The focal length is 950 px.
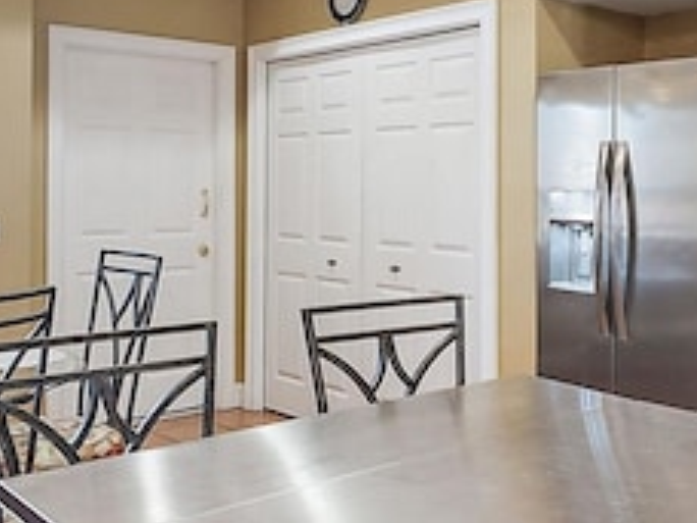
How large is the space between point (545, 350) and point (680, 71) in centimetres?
122

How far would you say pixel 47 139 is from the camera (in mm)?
4924

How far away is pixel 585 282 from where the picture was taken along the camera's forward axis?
3.60 metres

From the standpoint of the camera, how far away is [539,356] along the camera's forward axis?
381 cm

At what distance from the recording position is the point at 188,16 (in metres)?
5.34

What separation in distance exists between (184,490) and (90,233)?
3.76m

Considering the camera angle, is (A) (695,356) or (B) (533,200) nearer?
(A) (695,356)

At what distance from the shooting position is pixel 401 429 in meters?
1.90

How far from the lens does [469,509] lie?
1431 millimetres

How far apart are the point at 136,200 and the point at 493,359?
228 cm

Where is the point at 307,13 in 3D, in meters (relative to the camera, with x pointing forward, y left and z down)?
(5.05, 0.21, -1.34)

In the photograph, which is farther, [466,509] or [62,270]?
[62,270]

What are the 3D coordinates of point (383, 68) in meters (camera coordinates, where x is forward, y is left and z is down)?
(4.65, -0.19, -0.96)

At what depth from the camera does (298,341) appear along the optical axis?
17.3 feet

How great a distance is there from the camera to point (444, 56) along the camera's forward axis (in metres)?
4.31

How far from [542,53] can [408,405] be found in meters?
2.18

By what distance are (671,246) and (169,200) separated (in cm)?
302

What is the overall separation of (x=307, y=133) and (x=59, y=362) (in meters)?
1.97

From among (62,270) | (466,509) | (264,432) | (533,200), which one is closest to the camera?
(466,509)

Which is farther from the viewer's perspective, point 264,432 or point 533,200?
point 533,200

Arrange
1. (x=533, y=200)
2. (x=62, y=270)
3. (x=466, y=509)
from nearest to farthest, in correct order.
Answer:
1. (x=466, y=509)
2. (x=533, y=200)
3. (x=62, y=270)

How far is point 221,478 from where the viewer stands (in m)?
1.62

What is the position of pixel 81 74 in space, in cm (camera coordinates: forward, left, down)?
(503, 138, -99)
